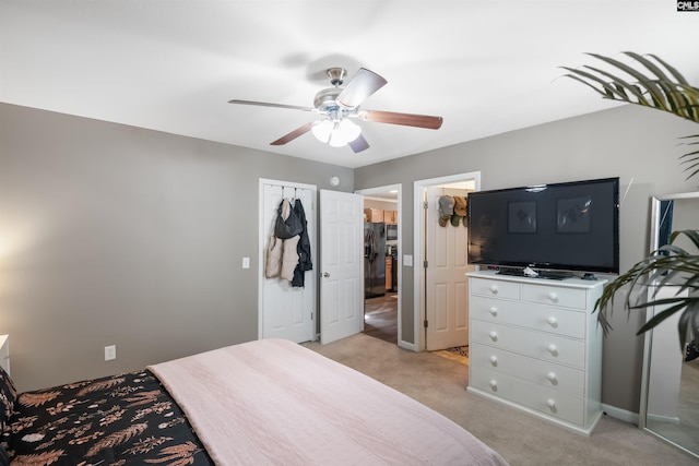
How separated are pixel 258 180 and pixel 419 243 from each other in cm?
201

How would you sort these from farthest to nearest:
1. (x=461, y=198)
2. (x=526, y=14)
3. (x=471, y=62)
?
(x=461, y=198), (x=471, y=62), (x=526, y=14)

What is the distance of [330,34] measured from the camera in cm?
153

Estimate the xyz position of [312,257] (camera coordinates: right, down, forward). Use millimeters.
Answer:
(-469, 308, 4035)

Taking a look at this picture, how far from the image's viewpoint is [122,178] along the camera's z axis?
275 centimetres

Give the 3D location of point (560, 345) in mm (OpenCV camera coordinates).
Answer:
(1523, 811, 2268)

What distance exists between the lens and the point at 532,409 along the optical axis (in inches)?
94.7

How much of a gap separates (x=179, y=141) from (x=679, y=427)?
450cm

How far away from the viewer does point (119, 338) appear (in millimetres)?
2727

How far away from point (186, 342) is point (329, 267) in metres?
1.74

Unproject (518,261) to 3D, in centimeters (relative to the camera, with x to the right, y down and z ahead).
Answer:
(144, 24, 268)

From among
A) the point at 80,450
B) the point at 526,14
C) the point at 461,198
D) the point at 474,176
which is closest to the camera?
the point at 80,450

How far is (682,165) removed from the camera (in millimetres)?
2123

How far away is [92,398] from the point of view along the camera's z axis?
1.50 m

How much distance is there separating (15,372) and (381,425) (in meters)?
2.80

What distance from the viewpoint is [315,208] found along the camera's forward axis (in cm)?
406

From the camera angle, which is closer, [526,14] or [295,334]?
[526,14]

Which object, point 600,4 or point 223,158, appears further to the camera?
point 223,158

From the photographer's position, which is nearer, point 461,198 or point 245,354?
point 245,354

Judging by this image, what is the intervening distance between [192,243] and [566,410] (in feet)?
11.3

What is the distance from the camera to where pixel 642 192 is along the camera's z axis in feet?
7.48

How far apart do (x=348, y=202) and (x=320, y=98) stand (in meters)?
2.47

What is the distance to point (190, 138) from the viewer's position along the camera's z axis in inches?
123
